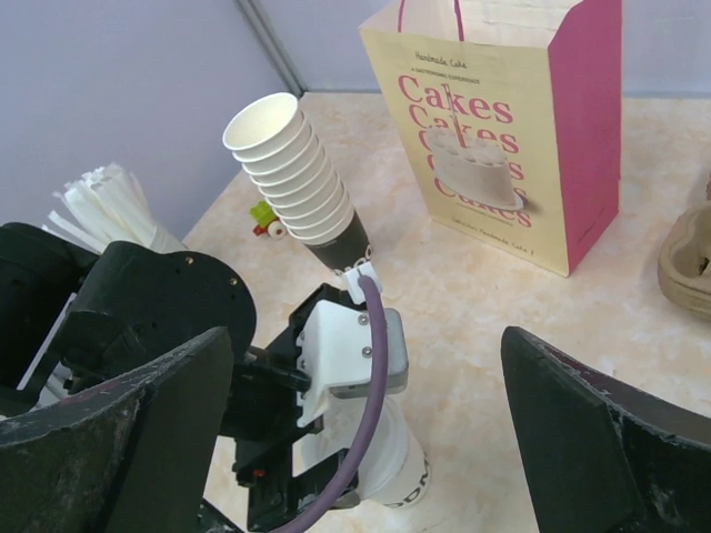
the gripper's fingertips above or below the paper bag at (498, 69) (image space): below
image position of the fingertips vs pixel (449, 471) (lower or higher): higher
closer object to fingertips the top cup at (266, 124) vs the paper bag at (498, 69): the paper bag
